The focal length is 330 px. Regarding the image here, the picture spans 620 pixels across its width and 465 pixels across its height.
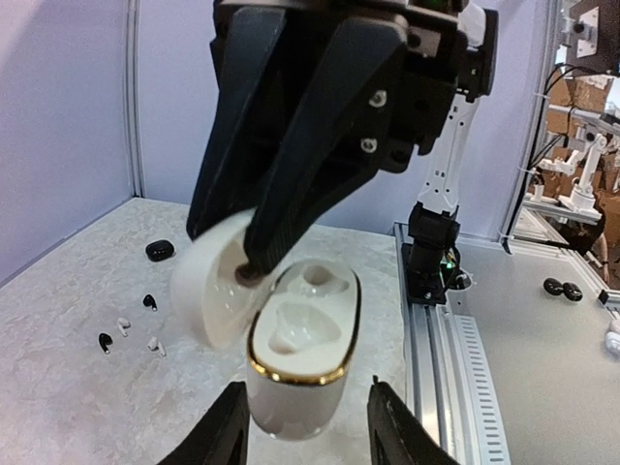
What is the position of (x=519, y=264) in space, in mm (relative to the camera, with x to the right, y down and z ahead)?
(497, 86, 659)

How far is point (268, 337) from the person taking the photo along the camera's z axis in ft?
0.218

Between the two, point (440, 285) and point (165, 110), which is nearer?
point (440, 285)

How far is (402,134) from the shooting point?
12.7 centimetres

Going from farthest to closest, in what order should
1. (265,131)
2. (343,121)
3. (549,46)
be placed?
(549,46) → (265,131) → (343,121)

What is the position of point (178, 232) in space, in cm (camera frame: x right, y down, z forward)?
(-27.8, 1.1, 68.0)

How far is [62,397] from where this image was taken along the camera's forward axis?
0.286m

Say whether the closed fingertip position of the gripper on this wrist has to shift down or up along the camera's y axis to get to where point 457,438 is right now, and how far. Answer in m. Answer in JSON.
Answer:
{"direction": "down", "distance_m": 0.186}

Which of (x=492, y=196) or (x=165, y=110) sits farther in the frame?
(x=165, y=110)

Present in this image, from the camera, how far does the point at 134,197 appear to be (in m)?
0.892

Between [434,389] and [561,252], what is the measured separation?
0.677 m

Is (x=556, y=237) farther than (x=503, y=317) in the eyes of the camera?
Yes

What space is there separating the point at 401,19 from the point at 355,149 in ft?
0.166

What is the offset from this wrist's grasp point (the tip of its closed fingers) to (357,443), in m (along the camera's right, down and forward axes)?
(0.054, 0.176, 0.205)

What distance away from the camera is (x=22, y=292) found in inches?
16.99

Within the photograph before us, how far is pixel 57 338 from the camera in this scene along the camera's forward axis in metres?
0.365

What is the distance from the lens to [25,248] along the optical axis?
520mm

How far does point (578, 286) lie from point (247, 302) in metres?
0.824

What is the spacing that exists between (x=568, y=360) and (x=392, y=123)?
0.532 metres

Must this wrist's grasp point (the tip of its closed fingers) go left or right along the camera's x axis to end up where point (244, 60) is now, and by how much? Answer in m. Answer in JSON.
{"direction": "left", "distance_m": 0.019}

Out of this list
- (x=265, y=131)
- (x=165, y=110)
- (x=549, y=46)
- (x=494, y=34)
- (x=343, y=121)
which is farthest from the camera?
(x=165, y=110)

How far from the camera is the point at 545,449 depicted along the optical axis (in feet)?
0.854

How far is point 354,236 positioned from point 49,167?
70.1 cm

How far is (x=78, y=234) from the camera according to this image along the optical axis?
630mm

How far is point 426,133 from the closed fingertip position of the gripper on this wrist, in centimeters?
10.8

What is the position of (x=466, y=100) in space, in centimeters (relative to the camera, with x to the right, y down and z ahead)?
(22.4, -17.9, 40.3)

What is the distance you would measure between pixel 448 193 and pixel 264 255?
1.553ft
